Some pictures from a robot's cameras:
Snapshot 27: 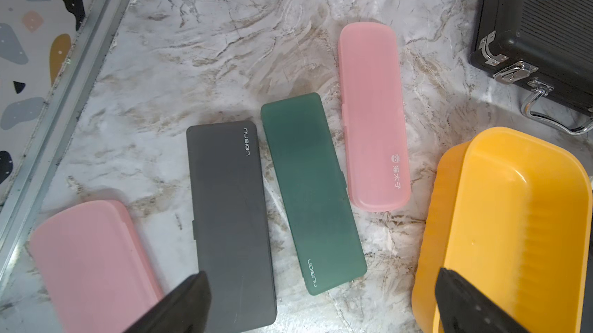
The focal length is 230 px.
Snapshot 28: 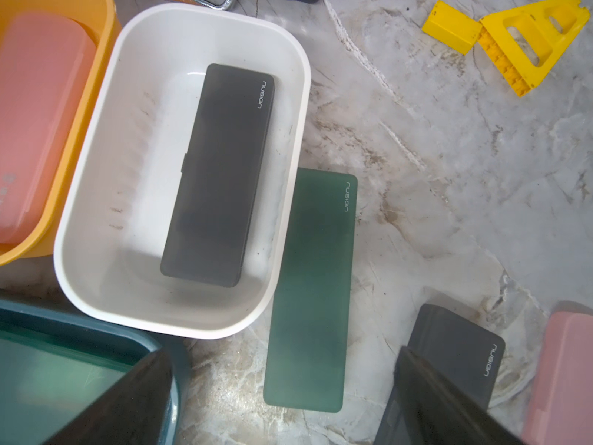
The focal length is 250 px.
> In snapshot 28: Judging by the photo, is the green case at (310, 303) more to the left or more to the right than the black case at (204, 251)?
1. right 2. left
1
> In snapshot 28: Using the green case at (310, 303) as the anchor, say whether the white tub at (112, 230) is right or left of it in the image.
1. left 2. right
1
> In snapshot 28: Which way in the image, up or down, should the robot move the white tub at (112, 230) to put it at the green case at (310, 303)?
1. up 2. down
2
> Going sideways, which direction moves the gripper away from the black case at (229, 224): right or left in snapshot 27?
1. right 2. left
1
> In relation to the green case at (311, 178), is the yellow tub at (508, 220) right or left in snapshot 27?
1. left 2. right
2
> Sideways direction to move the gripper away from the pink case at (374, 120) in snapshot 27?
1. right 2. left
2
